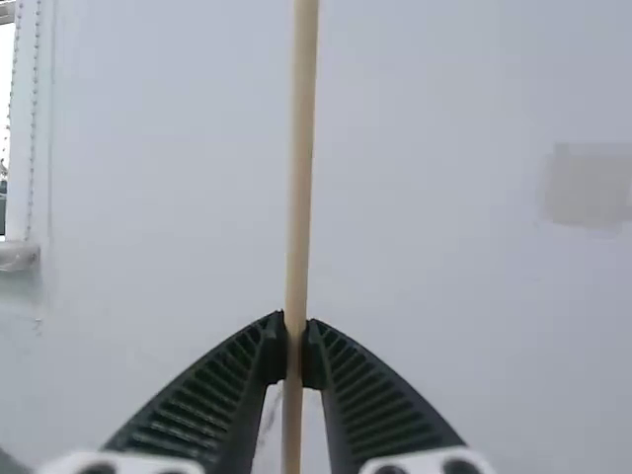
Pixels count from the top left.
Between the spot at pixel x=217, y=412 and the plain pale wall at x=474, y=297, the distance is 0.285 meters.
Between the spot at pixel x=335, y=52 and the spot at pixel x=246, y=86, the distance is 0.088 meters.
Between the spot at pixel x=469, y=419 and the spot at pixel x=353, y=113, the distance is 0.261 meters.
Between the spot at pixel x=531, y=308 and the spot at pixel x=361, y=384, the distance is 0.268 meters.
